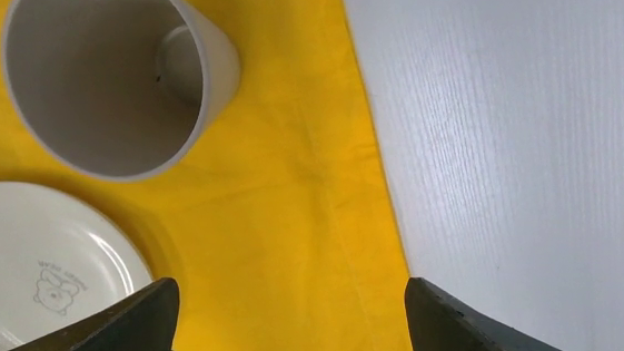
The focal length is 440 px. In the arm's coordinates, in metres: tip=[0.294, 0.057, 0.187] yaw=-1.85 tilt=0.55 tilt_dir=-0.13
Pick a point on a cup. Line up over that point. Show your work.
Cup: at (111, 65)
Where the gripper would land: (315, 173)
Error right in the image: about -0.113 m
Error up in the image: about 0.072 m
Image right, in the arm's axes = (cos(yaw), sin(yaw)) = (cos(-1.85), sin(-1.85)) = (-0.276, -0.961)
Image up, in the arm's axes = (-sin(yaw), cos(yaw)) = (0.961, -0.276)
Move = error right * image right + error up * image up = -0.113 * (-0.276, -0.961) + 0.072 * (0.961, -0.276) = (0.100, 0.089) m
New position = tip + move = (0.294, 0.057) + (0.100, 0.089) = (0.394, 0.146) m
Distance to move = sqrt(0.100^2 + 0.089^2) = 0.134 m
Lined up before the move (within 0.02 m)? 0.134 >= 0.02, so no
